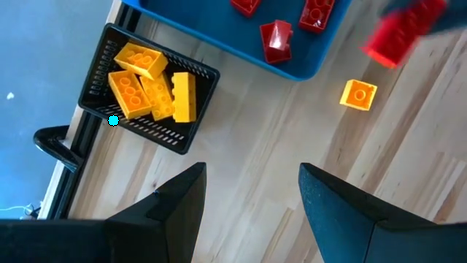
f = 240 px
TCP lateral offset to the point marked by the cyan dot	left 0.165 m
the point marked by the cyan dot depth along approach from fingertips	0.189 m
